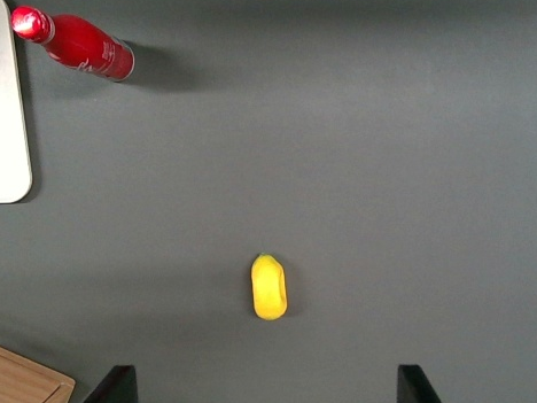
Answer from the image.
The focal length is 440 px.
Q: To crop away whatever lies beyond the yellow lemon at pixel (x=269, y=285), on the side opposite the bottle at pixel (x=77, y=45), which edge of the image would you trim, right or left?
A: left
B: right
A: B
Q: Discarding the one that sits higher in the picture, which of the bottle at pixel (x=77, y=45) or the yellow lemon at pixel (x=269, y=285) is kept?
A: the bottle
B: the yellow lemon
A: B
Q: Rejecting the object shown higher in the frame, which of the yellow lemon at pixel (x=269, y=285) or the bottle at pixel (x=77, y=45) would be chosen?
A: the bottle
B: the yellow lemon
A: B
